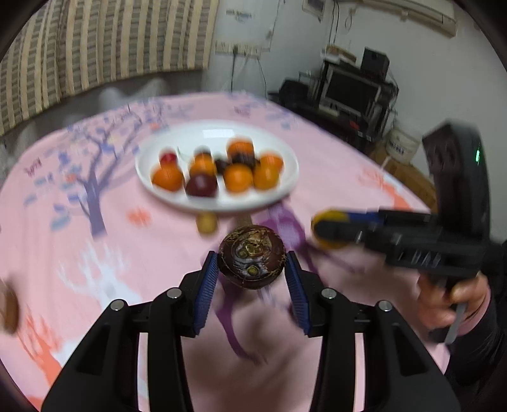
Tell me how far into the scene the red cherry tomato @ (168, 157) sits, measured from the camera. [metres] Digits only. 0.269
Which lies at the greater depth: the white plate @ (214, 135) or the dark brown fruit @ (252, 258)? white plate
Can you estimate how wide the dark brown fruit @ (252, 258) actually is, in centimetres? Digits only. 4.0
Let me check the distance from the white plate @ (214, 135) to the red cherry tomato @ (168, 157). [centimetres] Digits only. 13.5
